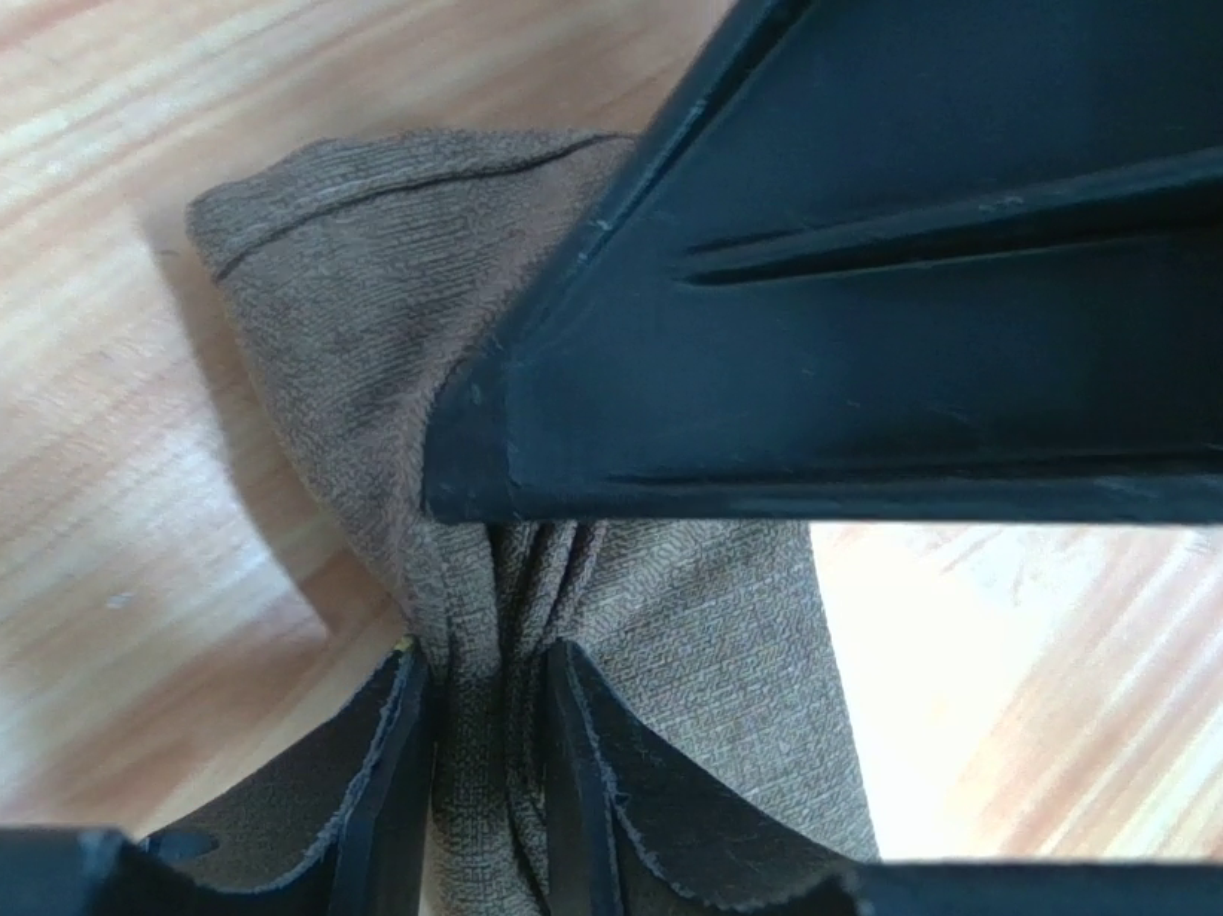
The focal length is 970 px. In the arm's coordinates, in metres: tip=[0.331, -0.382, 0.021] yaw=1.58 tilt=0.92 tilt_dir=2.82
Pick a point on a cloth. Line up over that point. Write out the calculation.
Cloth: pixel (377, 243)
Going straight down, the gripper lands at: (488, 667)
Error right in the picture ≈ -0.017 m
Error up in the picture ≈ 0.064 m
Picture right, in the arm's axes = (cos(yaw), sin(yaw)) = (cos(1.58), sin(1.58)) = (-0.009, 1.000)
Picture up, in the arm's axes = (-sin(yaw), cos(yaw)) = (-1.000, -0.009)
Move = error right × picture right + error up × picture up = -0.017 × (-0.009, 1.000) + 0.064 × (-1.000, -0.009) = (-0.064, -0.018) m
New position = tip + move = (0.331, -0.382) + (-0.064, -0.018) = (0.267, -0.400) m
Length of the move = √((-0.064)² + (-0.018)²) = 0.066 m
Lined up to begin with (within 0.02 m)? 0.066 ≥ 0.02, so no
